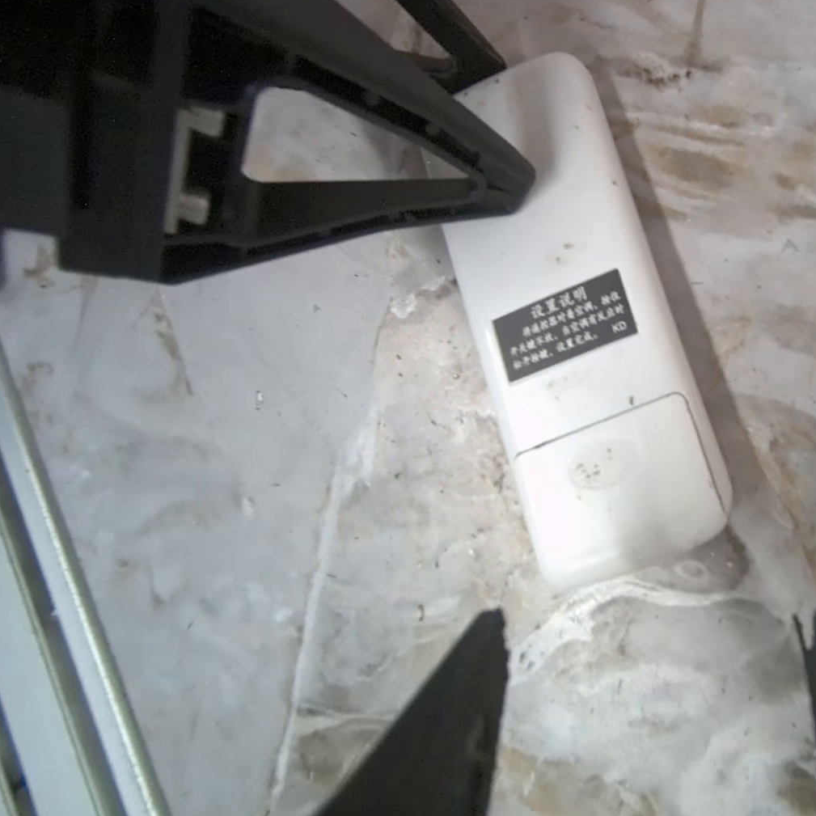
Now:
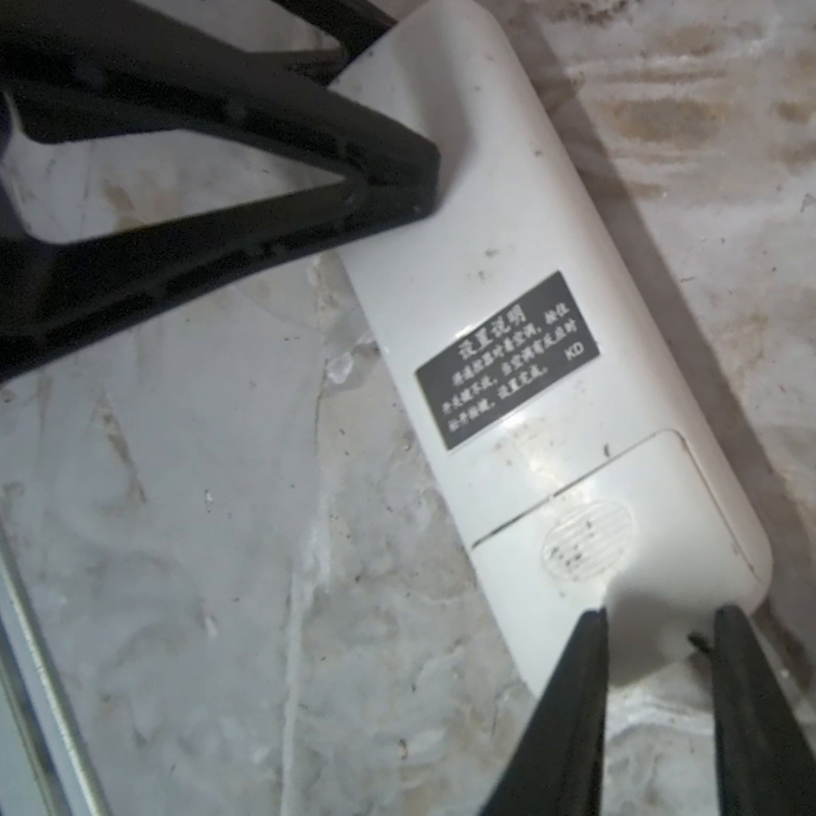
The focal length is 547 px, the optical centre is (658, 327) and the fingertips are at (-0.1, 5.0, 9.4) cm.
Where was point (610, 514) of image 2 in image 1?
[626, 445]
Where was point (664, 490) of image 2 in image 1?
[668, 434]
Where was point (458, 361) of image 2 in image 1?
[528, 318]
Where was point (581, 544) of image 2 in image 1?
[601, 464]
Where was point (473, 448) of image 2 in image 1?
[530, 383]
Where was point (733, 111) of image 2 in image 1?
[745, 171]
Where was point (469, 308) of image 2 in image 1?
[544, 282]
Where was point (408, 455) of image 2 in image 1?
[455, 382]
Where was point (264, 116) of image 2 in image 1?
[445, 135]
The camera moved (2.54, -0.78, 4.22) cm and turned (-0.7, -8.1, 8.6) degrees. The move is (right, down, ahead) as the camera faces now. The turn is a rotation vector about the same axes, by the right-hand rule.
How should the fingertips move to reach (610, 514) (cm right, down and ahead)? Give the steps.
Match in image 1: (626, 445)
Lens distortion: small
Corrected for the turn = (626, 445) rotated by (0.7, 8.1, -8.6) degrees = (721, 436)
Shift in x = 721 - 610 = 111 px
Pixels from centre = 721 - 658 = 63 px
Depth = (focal length · move right - pixels from centre · move ahead) / shift = (547 · 2.54 - 63 · 4.22) / 111 = (1389.38 - 265.86) / 111 = 1123.52 / 111 = 10.1 cm
Right of the camera ≈ -0.9 cm
Down from the camera ≈ 3.2 cm
Offset = (right, down, depth) - fingertips = (-0.9, 3.2, 10.1) - (-0.1, 5.0, 9.4) = (-0.8, -1.8, 0.7) cm
Between the fingers? maybe
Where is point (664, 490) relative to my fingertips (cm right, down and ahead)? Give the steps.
Match in image 1: (668, 434)
Lens distortion: small
Corrected for the turn = (668, 434) rotated by (0.7, 8.1, -8.6) degrees = (761, 420)
Shift in x = 761 - 664 = 97 px
Pixels from centre = 761 - 658 = 103 px
Depth = (focal length · move right - pixels from centre · move ahead) / shift = (547 · 2.54 - 103 · 4.22) / 97 = (1389.38 - 434.66) / 97 = 954.72 / 97 = 9.8 cm
Right of the camera = (x - centre x) · depth / focal length = (664 - 658) · 9.8 / 547 = 0.1 cm
Down from the camera = (y - centre y) · depth / focal length = (490 - 327) · 9.8 / 547 = 2.9 cm
Offset = (right, down, depth) - fingertips = (0.1, 2.9, 9.8) - (-0.1, 5.0, 9.4) = (0.2, -2.1, 0.4) cm
Between the fingers? no
